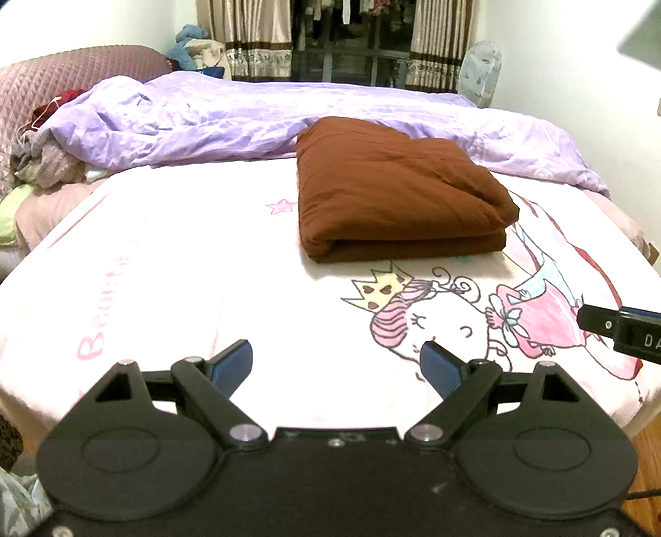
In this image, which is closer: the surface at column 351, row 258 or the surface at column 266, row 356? surface at column 266, row 356
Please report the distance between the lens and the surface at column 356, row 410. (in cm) 22.7
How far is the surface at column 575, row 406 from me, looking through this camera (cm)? 5.4
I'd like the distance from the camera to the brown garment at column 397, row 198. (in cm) 35.0
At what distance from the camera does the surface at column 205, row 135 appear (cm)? 65.4
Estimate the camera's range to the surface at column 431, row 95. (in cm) 174.0
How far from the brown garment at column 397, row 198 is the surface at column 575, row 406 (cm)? 31.8
